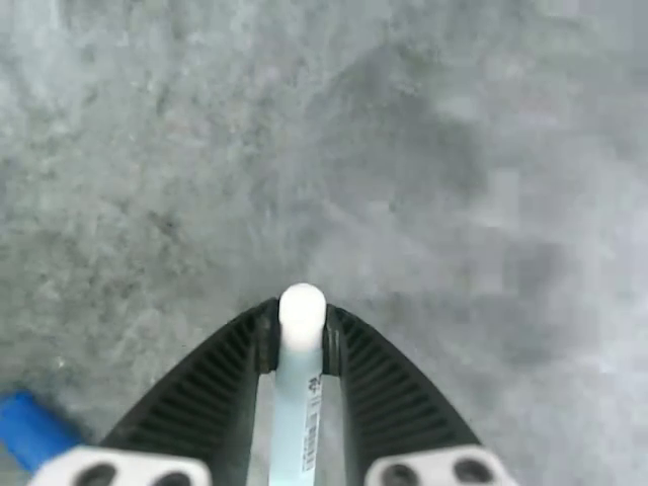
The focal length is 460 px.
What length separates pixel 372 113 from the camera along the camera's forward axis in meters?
0.12

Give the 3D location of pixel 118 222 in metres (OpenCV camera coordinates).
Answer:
(-0.056, -0.006, 0.119)

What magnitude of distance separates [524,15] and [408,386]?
9.6 centimetres

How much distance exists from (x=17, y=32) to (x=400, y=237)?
10.6cm

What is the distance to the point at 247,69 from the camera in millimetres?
112

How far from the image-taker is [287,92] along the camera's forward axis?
0.376 feet

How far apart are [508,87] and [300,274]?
75 mm

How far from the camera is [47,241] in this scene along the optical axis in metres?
0.12

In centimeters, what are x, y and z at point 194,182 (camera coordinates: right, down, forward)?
(-3.6, -1.6, 11.8)

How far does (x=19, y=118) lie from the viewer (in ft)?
0.36

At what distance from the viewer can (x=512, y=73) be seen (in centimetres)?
12.0

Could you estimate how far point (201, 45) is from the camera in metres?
0.11

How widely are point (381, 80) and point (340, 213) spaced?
0.117ft

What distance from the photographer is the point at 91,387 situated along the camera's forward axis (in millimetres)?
130

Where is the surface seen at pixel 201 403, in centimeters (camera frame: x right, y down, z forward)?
(-2.6, 3.2, 9.2)

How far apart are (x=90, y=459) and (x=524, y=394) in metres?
0.12

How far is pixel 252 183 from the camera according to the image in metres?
0.12

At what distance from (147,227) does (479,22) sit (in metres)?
0.10
